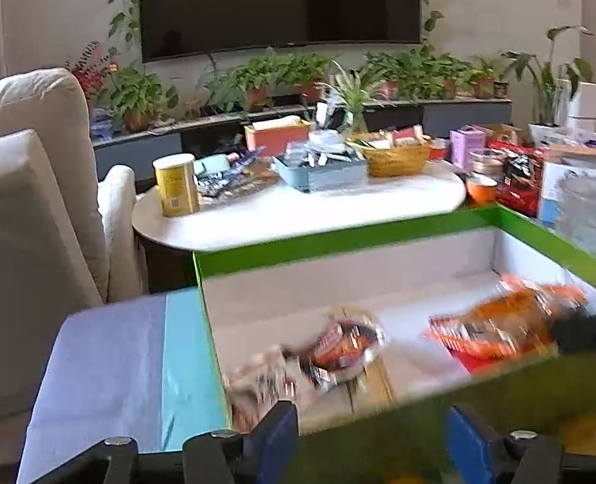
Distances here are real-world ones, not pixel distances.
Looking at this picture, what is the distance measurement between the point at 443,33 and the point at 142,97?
1.731 meters

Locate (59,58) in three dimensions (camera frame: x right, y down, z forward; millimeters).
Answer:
(-1239, -961, 2144)

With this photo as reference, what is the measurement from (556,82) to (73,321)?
3.147 metres

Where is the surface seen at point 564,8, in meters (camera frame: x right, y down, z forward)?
(1.778, -1.724, 2.756)

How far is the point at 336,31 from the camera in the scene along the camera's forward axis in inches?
97.20

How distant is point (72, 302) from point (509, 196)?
36.22 inches

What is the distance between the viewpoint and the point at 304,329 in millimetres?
375

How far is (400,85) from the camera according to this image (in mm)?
2601

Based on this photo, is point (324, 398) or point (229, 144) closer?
point (324, 398)

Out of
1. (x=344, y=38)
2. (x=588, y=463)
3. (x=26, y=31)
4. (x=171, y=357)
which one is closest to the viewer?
(x=588, y=463)

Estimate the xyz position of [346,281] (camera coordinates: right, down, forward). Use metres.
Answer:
(0.040, 0.033, 0.400)

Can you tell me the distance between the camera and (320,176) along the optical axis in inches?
40.16

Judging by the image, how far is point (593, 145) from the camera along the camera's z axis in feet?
7.495

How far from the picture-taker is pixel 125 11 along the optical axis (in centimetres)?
216.2

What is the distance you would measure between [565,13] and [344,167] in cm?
288.1

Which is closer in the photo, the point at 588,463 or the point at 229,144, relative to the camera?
the point at 588,463

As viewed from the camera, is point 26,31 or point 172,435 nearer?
point 172,435

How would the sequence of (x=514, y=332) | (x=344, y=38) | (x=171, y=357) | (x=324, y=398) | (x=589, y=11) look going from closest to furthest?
1. (x=514, y=332)
2. (x=324, y=398)
3. (x=171, y=357)
4. (x=344, y=38)
5. (x=589, y=11)

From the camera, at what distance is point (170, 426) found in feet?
0.950

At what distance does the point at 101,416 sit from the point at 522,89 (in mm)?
3179

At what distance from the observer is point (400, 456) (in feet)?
0.685

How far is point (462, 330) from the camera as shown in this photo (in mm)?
278

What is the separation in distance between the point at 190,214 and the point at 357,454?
0.843 m
